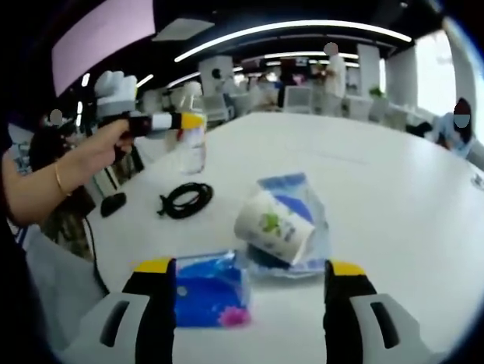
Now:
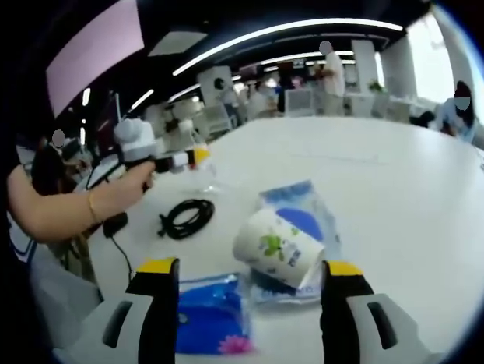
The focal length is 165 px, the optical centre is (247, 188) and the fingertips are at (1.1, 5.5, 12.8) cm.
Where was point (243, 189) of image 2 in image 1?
[241, 176]
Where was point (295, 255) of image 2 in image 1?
[290, 232]
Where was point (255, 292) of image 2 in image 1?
[253, 266]
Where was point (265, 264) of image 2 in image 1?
[263, 239]
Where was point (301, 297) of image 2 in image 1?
[295, 272]
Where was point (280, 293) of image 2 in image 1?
[275, 267]
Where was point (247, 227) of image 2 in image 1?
[247, 206]
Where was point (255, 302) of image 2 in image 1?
[253, 275]
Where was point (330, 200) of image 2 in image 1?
[321, 192]
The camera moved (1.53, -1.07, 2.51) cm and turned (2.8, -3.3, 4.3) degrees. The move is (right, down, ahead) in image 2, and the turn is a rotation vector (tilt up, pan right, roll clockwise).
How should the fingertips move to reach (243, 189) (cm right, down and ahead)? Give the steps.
In image 1: (241, 176)
Lens distortion: small
Corrected for the turn = (241, 176) rotated by (-2.8, 3.3, -4.3) degrees = (250, 184)
Disparity in x = 250 - 243 = 7 px, too small to triangulate
Depth by eye ≈ 37.3 cm
Right of the camera = (x - centre x) · depth / focal length = (243 - 247) · 37.3 / 165 = -0.9 cm
Down from the camera = (y - centre y) · depth / focal length = (189 - 188) · 37.3 / 165 = 0.2 cm
From the fingertips = (right, down, depth) - fingertips = (-0.9, 0.2, 37.3) - (1.1, 5.5, 12.8) = (-2.0, -5.3, 24.5) cm
Would closing now pinch that exact spot? no
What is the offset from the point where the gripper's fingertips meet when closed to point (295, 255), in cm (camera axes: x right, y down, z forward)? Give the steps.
In image 1: (290, 232)
Lens distortion: too large to triangulate
Depth by eye ≈ 13.5 cm
Right of the camera ≈ 4.3 cm
Down from the camera ≈ 6.0 cm
From the fingertips = (right, down, depth) - fingertips = (4.3, 6.0, 13.5) - (1.1, 5.5, 12.8) = (3.2, 0.5, 0.7) cm
Would closing now pinch that exact spot? maybe
